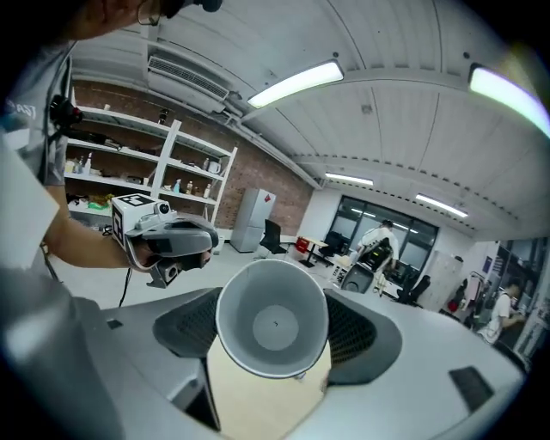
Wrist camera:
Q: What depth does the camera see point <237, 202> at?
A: 317.6 cm
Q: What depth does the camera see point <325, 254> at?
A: 439.5 cm
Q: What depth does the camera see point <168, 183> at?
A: 193.5 cm
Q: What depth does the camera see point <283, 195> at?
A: 421.3 cm
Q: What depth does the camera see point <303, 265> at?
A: 367.5 cm
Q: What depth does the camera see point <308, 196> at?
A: 527.4 cm
